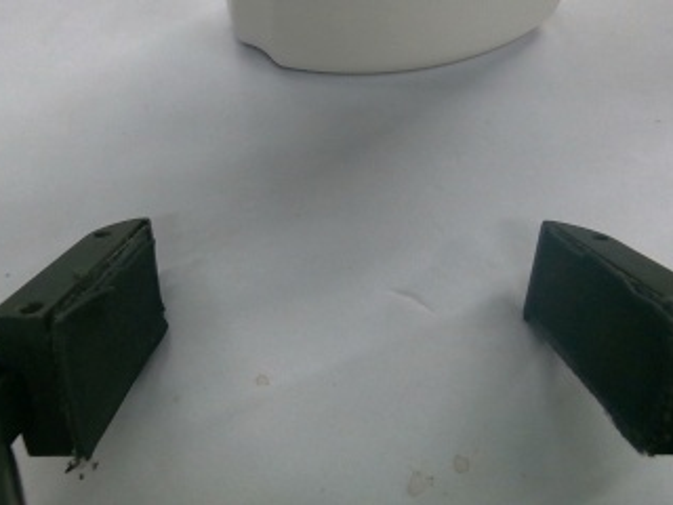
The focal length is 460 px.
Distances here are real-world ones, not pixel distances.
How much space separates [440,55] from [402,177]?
4.4cm

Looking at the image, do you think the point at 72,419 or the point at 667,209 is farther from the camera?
the point at 667,209

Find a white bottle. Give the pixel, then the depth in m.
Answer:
(390, 32), 0.127 m

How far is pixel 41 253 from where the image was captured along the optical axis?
0.105 m

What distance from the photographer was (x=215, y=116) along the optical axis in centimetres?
12.5

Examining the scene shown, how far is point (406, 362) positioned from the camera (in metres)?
0.100

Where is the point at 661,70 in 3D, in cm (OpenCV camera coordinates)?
(9.9, -5.5, 14.3)

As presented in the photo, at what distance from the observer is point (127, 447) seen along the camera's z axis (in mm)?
89

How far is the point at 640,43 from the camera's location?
14.7 centimetres

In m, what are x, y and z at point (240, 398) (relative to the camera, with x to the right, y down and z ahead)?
(-0.020, 0.031, 0.095)

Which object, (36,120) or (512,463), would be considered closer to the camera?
(512,463)

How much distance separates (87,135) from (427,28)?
98mm

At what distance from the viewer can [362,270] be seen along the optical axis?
0.356 ft

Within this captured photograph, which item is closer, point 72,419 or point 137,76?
point 72,419

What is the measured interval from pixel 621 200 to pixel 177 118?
0.120 m

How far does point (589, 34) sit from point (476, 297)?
10.1cm

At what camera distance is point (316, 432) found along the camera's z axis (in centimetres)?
9.3

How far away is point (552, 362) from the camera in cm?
10.2
